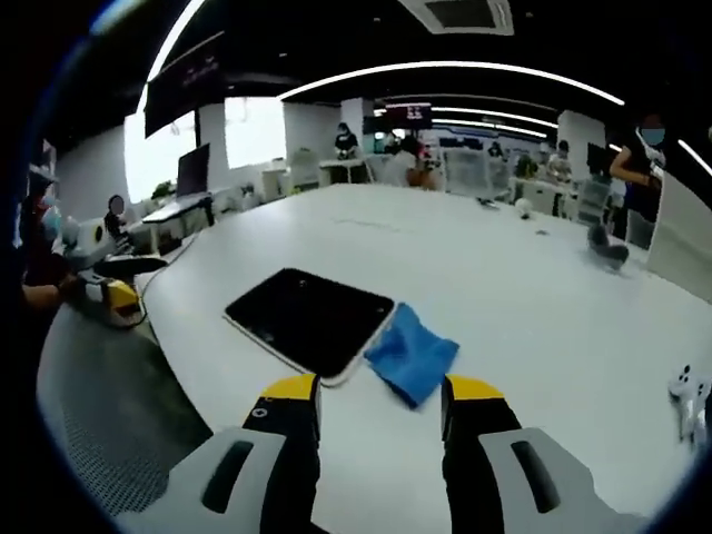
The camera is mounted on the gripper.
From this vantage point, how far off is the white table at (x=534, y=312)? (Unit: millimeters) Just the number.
300
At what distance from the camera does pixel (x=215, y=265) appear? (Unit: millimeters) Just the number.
464
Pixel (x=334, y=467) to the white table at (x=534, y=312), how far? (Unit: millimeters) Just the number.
342
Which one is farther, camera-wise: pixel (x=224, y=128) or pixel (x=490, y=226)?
pixel (x=224, y=128)
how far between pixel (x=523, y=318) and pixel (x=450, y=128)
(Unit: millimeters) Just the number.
6134
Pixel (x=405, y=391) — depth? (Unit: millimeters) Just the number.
193
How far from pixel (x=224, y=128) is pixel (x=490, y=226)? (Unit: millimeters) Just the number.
5602
